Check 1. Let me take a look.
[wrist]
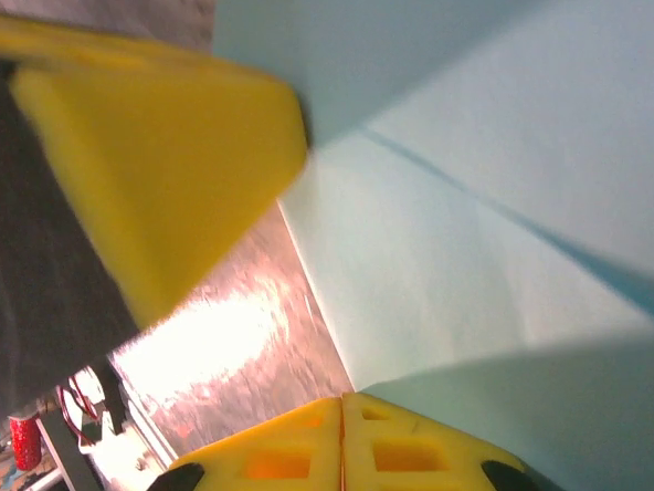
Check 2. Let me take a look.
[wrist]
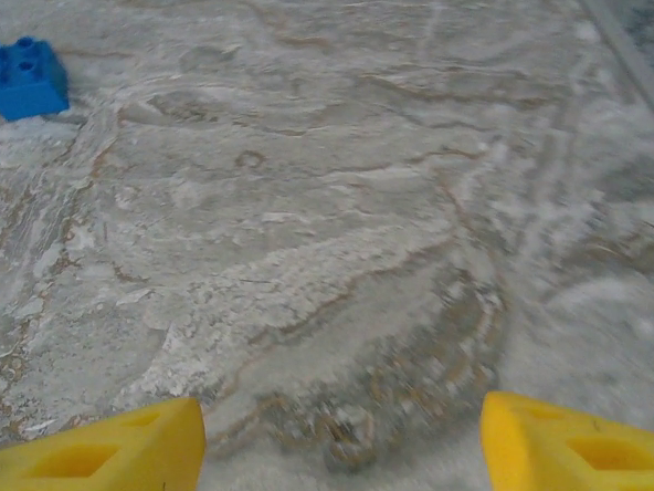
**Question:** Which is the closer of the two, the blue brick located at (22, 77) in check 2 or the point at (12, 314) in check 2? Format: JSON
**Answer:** {"estimate": "point at (12, 314) in check 2"}

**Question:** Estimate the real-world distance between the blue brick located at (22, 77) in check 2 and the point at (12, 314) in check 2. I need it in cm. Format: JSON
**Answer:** {"estimate_cm": 11.9}

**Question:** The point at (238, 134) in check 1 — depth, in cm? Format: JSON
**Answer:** {"estimate_cm": 6.4}

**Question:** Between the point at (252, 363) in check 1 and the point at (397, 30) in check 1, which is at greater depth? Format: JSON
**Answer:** {"estimate": "point at (252, 363) in check 1"}

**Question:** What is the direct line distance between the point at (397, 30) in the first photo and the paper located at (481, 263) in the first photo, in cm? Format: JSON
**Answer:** {"estimate_cm": 3.3}

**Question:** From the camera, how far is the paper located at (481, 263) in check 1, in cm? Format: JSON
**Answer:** {"estimate_cm": 6.0}

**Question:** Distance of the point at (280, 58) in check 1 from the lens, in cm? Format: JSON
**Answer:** {"estimate_cm": 7.5}

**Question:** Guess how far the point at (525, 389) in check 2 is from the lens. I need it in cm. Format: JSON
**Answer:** {"estimate_cm": 17.7}

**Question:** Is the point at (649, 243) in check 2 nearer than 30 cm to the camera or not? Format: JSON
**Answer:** {"estimate": true}

